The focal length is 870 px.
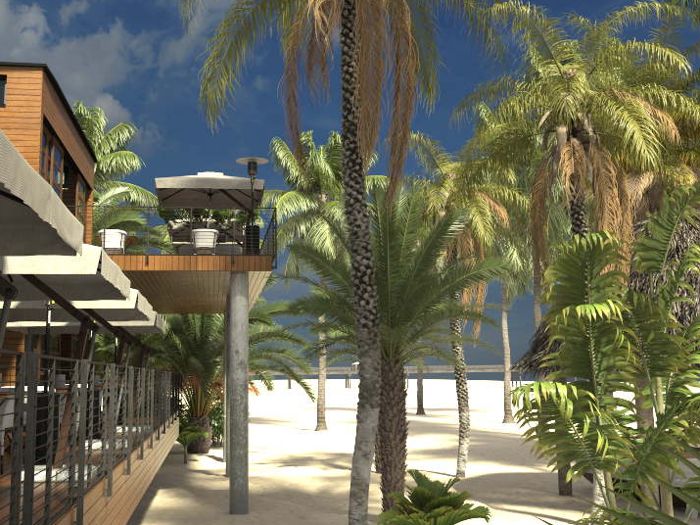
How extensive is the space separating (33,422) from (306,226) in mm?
41822

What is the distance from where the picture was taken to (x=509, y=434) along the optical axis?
41666mm

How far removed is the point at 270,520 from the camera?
1657 cm

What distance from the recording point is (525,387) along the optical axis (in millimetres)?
7664

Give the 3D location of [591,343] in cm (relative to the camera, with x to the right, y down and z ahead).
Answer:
(230, 77, 834)

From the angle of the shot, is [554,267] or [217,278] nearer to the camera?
[554,267]

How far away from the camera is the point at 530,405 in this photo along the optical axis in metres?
7.45

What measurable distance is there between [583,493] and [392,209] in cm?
927

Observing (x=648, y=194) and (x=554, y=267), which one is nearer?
(x=554, y=267)

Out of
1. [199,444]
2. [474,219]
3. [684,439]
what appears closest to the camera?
[684,439]

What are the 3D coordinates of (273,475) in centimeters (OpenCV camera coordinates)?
(-201, 560, 2298)

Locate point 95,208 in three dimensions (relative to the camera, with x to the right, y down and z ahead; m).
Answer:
(-9.96, -2.13, 33.68)

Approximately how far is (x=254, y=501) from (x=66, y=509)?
13.7 meters

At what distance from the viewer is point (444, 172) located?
83.0 feet

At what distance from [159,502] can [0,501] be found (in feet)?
42.1

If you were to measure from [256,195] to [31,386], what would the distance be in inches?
658

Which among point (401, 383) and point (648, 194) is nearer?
point (401, 383)

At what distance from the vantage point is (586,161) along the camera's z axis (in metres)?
16.3

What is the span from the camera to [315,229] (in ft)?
165

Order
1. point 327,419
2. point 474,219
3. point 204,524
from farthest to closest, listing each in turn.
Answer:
point 327,419, point 474,219, point 204,524

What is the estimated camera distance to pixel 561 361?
325 inches

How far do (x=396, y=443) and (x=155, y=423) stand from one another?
4.36 meters

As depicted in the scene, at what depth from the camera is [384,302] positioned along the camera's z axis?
15769 millimetres
